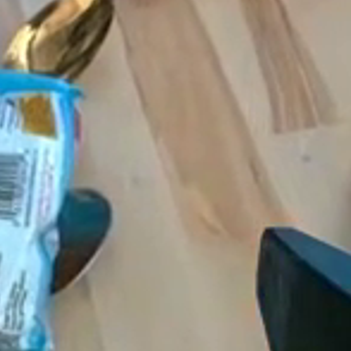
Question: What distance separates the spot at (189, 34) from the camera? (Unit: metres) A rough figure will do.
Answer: 0.39m

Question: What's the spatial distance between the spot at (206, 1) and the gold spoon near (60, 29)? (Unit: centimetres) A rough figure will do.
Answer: 9cm

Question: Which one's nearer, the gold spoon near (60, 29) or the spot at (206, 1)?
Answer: The gold spoon near (60, 29)

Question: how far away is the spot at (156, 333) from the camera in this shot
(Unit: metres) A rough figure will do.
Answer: 0.30m

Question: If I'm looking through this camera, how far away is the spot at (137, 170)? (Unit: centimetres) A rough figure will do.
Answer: 34cm

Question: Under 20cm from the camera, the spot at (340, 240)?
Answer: No

